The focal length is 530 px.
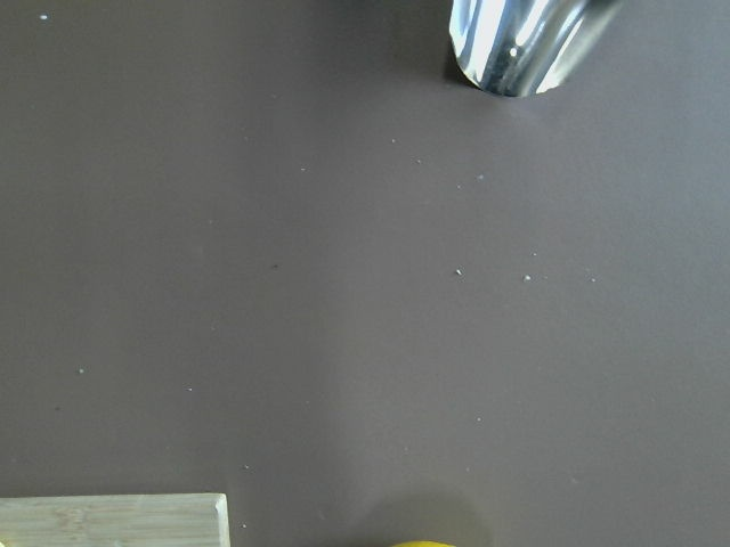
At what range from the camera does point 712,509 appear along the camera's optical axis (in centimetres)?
31.8

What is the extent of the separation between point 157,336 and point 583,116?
0.279 meters

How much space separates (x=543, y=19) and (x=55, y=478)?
1.264 ft

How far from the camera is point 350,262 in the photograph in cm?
30.9

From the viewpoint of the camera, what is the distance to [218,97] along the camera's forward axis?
30.3cm

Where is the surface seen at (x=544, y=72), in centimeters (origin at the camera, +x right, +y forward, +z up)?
(9.7, 28.6, 10.8)

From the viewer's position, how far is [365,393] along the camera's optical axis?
0.314m

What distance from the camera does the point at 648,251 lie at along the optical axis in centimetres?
30.7

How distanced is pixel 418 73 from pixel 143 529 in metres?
0.308

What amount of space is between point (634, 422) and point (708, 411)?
0.146ft

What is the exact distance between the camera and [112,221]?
0.308m

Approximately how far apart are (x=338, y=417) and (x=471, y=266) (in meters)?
0.120

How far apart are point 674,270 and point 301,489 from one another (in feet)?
0.840

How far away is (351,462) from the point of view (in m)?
0.317

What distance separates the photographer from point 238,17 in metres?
0.299

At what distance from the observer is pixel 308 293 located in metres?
0.310

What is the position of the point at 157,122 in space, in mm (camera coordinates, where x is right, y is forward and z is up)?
(-120, 304, 86)

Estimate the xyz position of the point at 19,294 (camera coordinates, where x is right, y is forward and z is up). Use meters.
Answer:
(-0.205, 0.312, -0.014)
